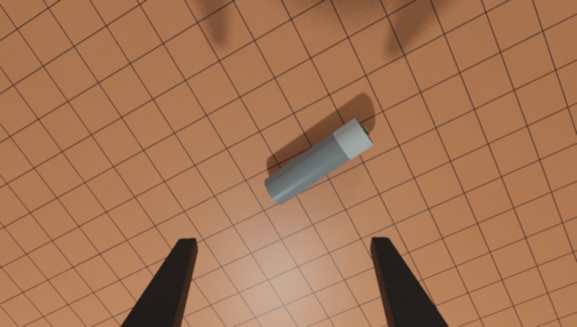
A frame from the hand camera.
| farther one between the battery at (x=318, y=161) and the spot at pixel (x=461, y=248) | spot at pixel (x=461, y=248) |
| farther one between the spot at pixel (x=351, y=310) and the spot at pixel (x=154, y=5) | spot at pixel (x=351, y=310) |
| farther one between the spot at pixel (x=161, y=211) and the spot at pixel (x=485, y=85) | spot at pixel (x=161, y=211) |
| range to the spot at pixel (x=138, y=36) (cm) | 16.6 |
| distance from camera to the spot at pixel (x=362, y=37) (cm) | 16.2 |
